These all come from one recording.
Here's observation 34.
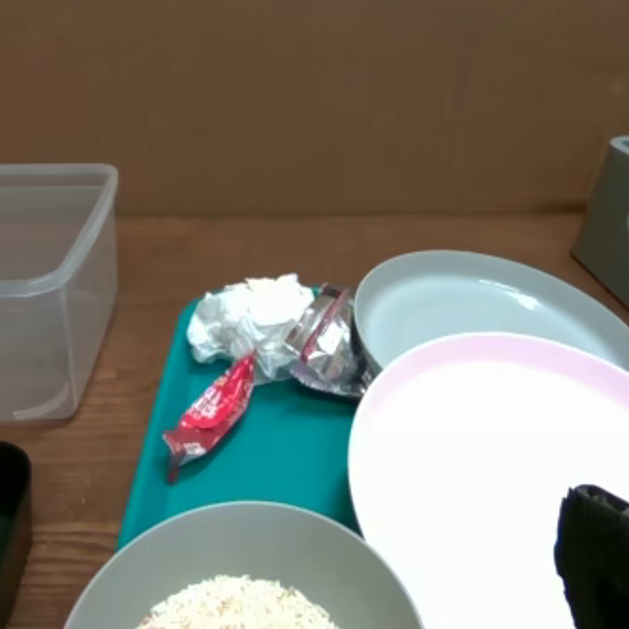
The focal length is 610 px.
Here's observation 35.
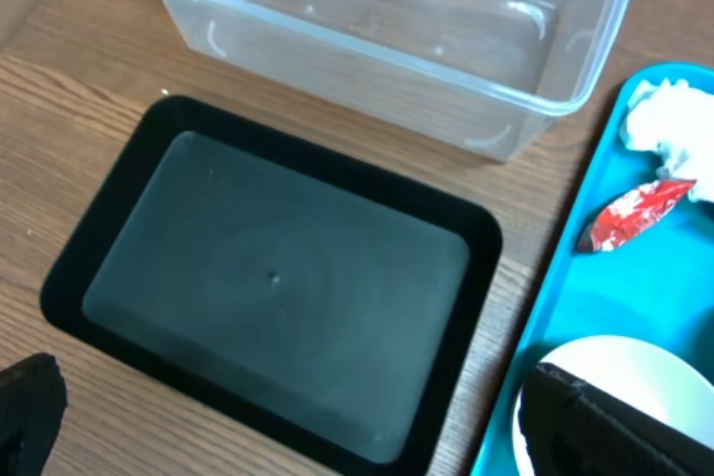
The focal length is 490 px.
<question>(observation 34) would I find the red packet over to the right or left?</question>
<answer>left</answer>
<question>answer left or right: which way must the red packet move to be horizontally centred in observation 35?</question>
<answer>left</answer>
